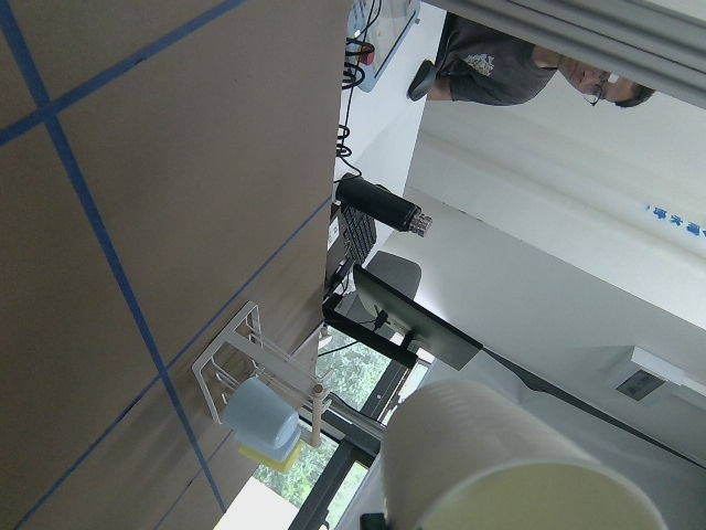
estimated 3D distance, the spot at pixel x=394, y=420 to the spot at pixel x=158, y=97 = 13 in
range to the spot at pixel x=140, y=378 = 24 in
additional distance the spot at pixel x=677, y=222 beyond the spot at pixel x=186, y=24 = 75 in
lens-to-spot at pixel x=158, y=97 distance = 16 in
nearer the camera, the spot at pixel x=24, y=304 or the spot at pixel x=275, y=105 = the spot at pixel x=24, y=304
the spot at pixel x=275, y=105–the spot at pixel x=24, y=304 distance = 13 in
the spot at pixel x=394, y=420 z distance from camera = 8 in
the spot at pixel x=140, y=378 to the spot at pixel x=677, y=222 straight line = 97 in
